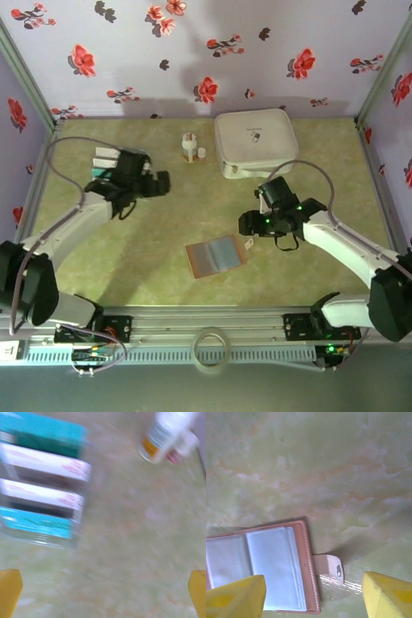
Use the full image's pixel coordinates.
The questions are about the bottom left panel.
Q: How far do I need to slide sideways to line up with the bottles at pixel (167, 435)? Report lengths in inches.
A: 3.3 in right
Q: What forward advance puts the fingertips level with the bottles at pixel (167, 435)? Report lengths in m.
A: around 0.190 m
